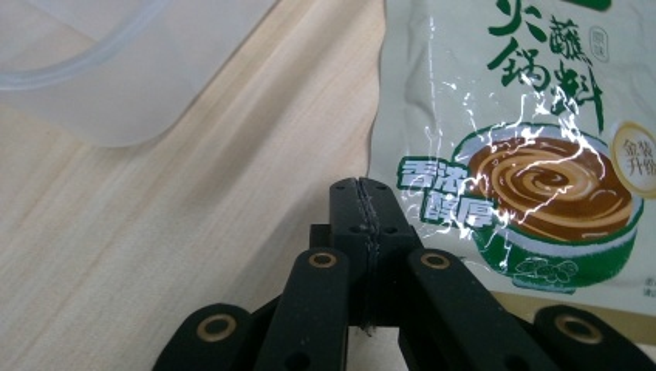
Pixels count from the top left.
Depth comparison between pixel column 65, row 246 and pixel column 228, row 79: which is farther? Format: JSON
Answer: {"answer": "pixel column 228, row 79"}
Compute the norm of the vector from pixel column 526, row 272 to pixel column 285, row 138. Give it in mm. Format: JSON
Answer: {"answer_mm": 93}
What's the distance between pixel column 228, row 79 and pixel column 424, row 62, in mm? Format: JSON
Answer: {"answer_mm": 73}
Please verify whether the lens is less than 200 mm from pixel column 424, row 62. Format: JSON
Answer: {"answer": true}
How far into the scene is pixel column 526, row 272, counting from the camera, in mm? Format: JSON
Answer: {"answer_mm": 108}
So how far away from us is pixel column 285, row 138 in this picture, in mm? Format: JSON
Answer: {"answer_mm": 121}
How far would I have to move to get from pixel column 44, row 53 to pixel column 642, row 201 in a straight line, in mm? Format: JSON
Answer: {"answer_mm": 225}
